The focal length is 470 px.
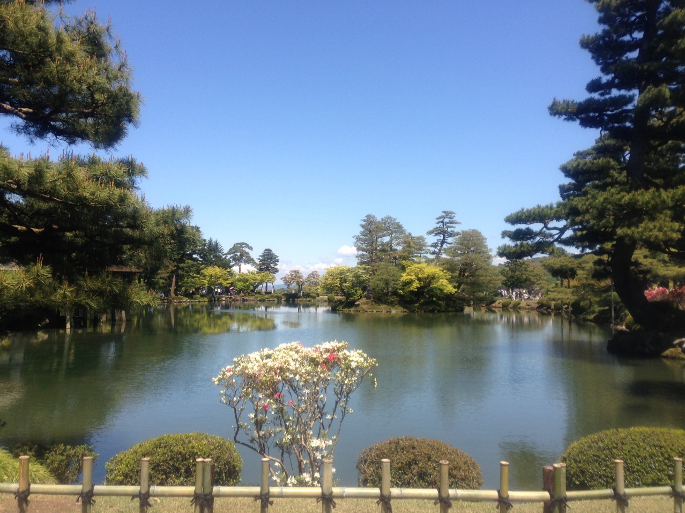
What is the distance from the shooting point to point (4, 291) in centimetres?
371

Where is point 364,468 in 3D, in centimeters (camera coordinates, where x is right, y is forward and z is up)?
(22, 485, -220)

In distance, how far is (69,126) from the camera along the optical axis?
4.88 m

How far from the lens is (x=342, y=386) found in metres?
5.14

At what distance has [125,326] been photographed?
21.7m

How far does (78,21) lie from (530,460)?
7.43 m

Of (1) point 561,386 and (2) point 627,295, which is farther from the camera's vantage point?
(2) point 627,295

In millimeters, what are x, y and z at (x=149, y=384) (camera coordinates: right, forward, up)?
(-4177, 10164, -2783)

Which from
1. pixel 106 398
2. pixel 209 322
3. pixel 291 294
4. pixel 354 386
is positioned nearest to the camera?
pixel 354 386

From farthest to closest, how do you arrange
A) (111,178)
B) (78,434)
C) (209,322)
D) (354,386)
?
(209,322)
(78,434)
(354,386)
(111,178)

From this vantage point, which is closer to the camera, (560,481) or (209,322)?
(560,481)

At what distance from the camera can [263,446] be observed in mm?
5324

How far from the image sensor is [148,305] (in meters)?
4.93

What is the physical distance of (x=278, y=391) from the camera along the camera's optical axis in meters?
5.01

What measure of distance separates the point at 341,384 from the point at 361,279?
34.9 m

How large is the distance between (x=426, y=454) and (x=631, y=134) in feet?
40.9

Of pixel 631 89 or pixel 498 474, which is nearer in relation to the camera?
pixel 498 474

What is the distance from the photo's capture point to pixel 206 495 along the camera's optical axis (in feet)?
10.4

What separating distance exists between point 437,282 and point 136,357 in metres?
26.5

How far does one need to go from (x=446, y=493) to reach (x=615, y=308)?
25325mm

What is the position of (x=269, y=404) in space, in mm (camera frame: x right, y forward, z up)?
(-777, 5015, -1580)

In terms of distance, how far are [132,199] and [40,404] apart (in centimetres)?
627

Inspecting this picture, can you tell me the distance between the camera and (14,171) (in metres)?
3.75
